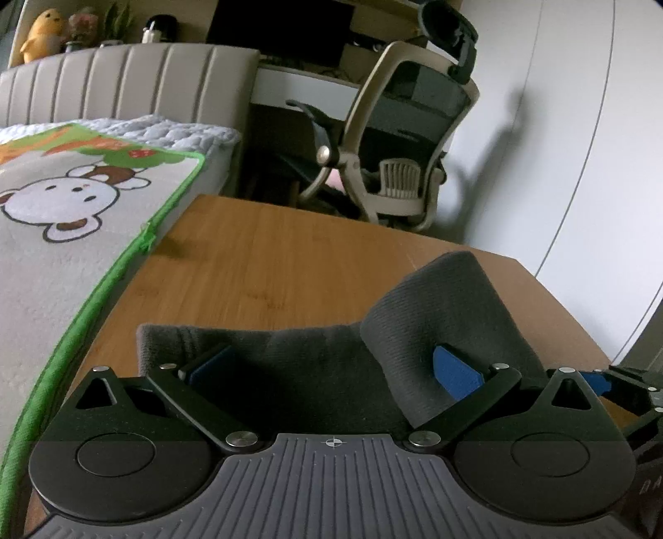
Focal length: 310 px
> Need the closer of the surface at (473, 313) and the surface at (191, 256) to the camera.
When the surface at (473, 313) and the surface at (191, 256) are compared by distance to the camera, the closer is the surface at (473, 313).
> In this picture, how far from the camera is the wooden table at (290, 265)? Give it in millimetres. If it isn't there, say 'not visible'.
Along the camera's viewing axis, the wooden table at (290, 265) is 281 mm out.
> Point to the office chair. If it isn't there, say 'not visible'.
(398, 137)
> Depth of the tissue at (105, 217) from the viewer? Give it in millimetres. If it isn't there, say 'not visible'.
not visible
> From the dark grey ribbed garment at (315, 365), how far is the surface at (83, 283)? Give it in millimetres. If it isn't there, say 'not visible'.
distance from the dark grey ribbed garment at (315, 365) to the surface at (83, 283) is roughly 179 mm
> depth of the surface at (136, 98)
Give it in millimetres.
Relative to the camera, the surface at (136, 98) sits at a depth of 894 mm.
